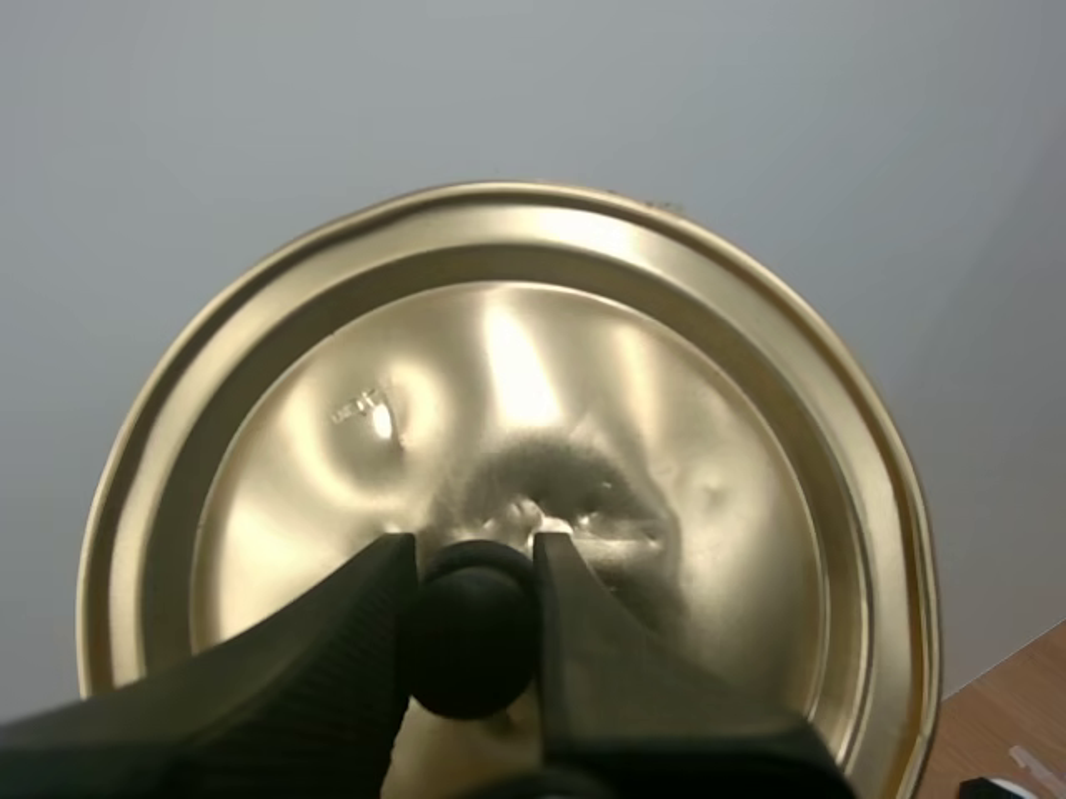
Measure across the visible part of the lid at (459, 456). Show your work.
Real size ≈ 16.2 cm
Opposite edges: (131, 413), (925, 519)
Apparent size = √((925 − 131)² + (519 − 413)²) = 801 px
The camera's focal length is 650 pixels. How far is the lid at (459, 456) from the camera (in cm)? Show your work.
Distance from the camera = focal length × real size ÷ apparent size = 650 × 16.2 ÷ 801 = 13.1 cm
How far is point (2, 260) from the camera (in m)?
0.269
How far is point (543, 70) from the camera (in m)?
0.304
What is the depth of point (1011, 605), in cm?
56.2
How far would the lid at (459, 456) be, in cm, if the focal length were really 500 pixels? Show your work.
Distance from the camera = focal length × real size ÷ apparent size = 500 × 16.2 ÷ 801 = 10.1 cm
